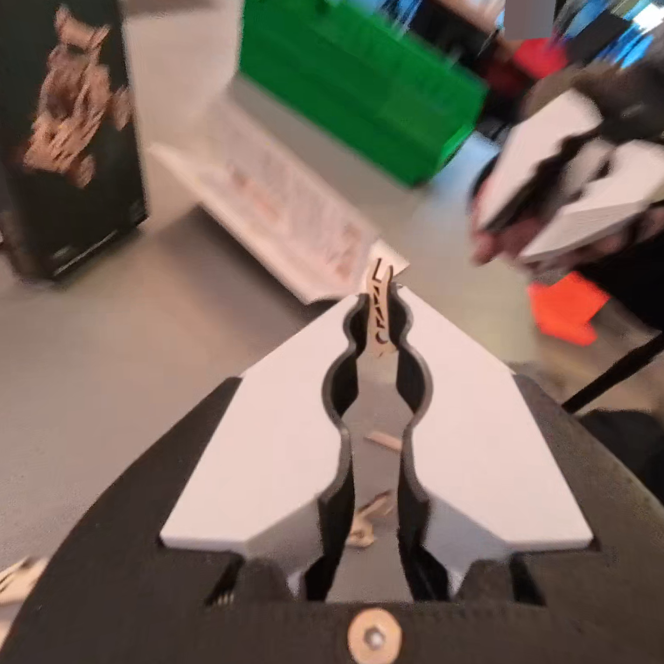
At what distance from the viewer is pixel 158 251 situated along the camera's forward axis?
32.2 centimetres

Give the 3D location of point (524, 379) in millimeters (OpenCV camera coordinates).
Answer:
(43, 10, 90)

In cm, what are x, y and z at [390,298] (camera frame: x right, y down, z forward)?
(1.8, -1.0, 12.3)

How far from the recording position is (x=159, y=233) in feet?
1.10

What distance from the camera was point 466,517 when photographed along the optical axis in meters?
0.06

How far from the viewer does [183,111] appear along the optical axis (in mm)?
460

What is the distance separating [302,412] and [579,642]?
56mm

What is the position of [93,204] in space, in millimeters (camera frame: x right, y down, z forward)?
(-137, -75, 274)

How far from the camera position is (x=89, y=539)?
67 mm

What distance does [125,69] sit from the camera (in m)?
0.26

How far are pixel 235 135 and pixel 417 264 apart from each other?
205mm

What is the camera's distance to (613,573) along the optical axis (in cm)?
5.5

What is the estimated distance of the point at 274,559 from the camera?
6.7 cm

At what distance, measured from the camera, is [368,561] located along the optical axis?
0.755 ft
